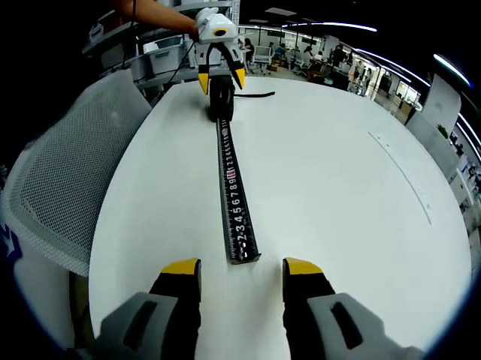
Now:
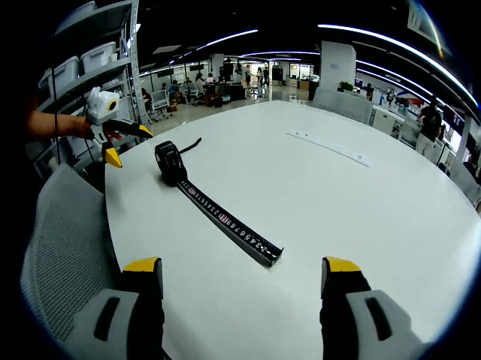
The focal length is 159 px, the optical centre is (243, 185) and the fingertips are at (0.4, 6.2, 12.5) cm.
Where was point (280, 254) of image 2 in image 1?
[253, 259]
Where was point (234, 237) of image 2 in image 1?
[224, 203]
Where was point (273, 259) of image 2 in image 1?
[240, 261]
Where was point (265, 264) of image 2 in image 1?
[230, 259]
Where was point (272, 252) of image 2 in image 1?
[247, 253]
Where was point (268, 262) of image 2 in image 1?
[233, 260]
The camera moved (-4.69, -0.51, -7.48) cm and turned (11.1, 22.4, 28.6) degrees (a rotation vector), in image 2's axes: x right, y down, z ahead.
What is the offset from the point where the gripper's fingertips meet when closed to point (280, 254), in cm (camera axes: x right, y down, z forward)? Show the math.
In image 1: (253, 259)
Lens distortion: too large to triangulate
Depth ≈ 18.5 cm
Right of the camera ≈ 4.8 cm
Down from the camera ≈ 8.8 cm
From the fingertips = (right, down, depth) - fingertips = (4.8, 8.8, 18.5) - (0.4, 6.2, 12.5) = (4.4, 2.6, 6.0) cm
If I closed now, would that point be between the fingertips? no
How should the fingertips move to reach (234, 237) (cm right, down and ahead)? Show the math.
In image 1: (224, 203)
Lens distortion: small
Corrected for the turn = (224, 203) rotated by (-11.1, -22.4, -28.6) degrees = (176, 264)
Disparity in x = 176 - 234 = -58 px
Pixels from centre = 176 - 243 = -67 px
Depth = (focal length * move right - pixels from centre * move ahead) / disparity = (159 * (-4.69) - (-67) * (-7.48)) / (-58) = (-745.71 - 501.16) / (-58) = -1246.87 / (-58) = 21.5 cm
Right of the camera ≈ -1.3 cm
Down from the camera ≈ 7.3 cm
From the fingertips = (right, down, depth) - fingertips = (-1.3, 7.3, 21.5) - (0.4, 6.2, 12.5) = (-1.7, 1.1, 9.0) cm
If I closed now, would that point be between the fingertips? no
